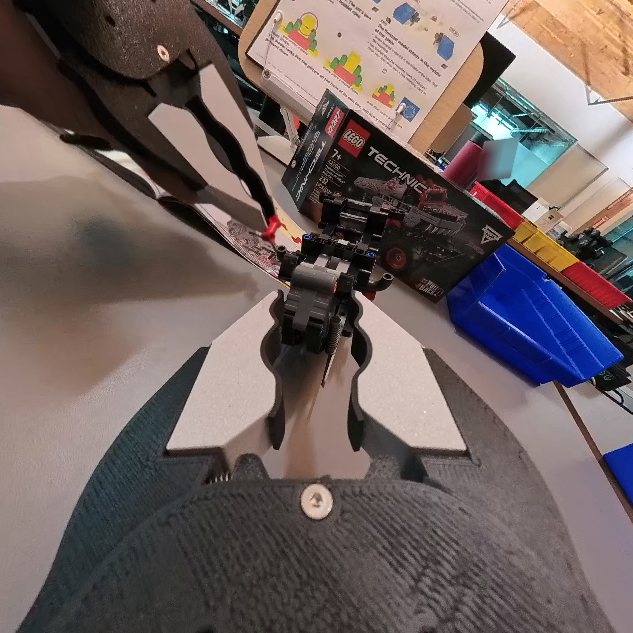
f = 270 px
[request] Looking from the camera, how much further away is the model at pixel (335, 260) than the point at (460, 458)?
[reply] 132 millimetres
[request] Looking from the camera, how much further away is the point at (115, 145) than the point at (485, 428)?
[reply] 91 millimetres
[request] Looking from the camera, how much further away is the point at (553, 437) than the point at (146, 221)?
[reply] 109 millimetres
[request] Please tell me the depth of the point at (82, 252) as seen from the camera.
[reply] 179 millimetres
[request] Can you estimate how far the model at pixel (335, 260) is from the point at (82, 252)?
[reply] 172 millimetres
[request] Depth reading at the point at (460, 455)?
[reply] 62 millimetres
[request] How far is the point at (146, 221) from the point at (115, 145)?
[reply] 78 millimetres
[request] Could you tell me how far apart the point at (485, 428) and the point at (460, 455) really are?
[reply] 12 millimetres
